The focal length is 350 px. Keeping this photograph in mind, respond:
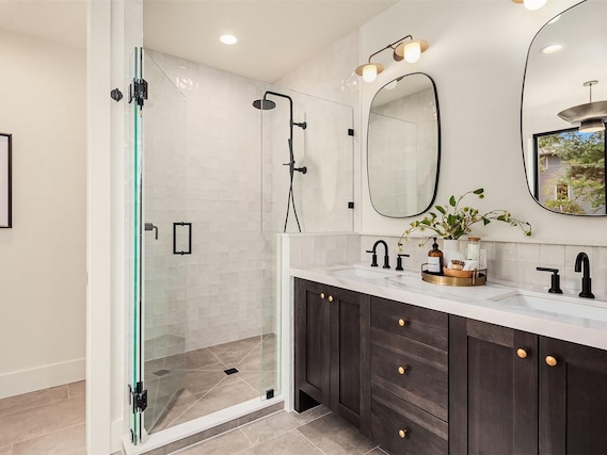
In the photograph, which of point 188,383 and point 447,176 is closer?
point 447,176

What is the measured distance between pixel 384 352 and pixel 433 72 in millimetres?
1718

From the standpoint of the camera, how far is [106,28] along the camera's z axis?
1.91m

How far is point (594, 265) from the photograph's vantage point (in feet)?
4.96

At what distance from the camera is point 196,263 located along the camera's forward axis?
10.7ft

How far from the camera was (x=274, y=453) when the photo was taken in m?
1.86

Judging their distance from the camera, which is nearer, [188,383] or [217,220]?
[188,383]

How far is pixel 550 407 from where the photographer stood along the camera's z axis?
1.12m

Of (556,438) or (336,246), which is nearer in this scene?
(556,438)

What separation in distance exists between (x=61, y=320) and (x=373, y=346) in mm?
2492

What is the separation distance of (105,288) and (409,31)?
249 cm

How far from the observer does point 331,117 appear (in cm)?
277

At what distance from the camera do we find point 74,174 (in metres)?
2.81

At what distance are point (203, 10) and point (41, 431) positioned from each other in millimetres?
2939

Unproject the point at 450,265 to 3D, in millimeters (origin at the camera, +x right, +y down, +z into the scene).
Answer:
(760, 198, 1802)

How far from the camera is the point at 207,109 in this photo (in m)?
3.30

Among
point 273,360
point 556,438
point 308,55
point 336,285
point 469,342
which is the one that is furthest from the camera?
point 308,55

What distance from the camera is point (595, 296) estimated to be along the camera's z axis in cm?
145

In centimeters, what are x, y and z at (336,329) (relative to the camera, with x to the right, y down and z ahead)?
(19, 59, 200)

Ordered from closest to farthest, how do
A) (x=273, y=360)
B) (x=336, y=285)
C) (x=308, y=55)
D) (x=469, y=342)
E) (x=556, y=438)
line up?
(x=556, y=438), (x=469, y=342), (x=336, y=285), (x=273, y=360), (x=308, y=55)

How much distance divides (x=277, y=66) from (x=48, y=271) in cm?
265

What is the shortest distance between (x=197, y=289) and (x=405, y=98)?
240 centimetres

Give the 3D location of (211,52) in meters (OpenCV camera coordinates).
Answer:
(-0.81, -1.55, 3.11)
